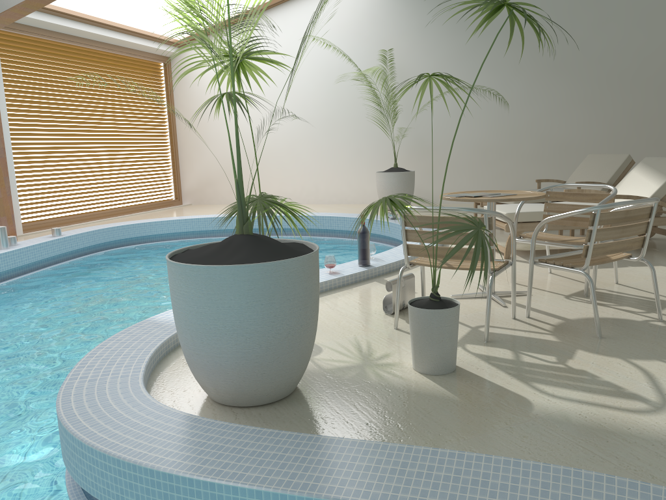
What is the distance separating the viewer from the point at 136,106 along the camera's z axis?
1118cm

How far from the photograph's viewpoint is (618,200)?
5726mm

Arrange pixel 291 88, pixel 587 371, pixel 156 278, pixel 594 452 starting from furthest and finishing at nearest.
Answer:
1. pixel 291 88
2. pixel 156 278
3. pixel 587 371
4. pixel 594 452

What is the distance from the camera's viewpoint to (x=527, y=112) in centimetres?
972

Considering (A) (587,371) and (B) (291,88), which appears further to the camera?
(B) (291,88)

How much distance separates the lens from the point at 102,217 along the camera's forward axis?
10.0 m

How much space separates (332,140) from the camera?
1094 cm

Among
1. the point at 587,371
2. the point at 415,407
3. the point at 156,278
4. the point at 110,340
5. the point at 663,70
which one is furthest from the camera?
the point at 663,70

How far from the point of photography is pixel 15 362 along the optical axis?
3.84 meters

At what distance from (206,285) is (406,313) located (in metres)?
1.80

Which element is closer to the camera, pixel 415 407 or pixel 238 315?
pixel 238 315

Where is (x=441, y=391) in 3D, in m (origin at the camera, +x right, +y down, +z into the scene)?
(0.48, 0.62, 2.54)

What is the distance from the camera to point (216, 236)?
919 centimetres

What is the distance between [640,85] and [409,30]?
3864 millimetres

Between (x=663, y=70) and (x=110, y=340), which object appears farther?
(x=663, y=70)

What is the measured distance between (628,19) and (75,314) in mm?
8953

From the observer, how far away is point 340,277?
450cm

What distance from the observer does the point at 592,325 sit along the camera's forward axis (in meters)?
3.36

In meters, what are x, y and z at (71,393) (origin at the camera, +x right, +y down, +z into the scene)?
(-1.12, 0.61, 2.47)

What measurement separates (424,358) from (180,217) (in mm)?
7133

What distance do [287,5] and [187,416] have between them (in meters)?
10.0

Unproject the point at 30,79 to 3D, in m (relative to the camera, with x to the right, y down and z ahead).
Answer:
(-4.64, -2.62, 8.85)

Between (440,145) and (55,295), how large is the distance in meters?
6.94
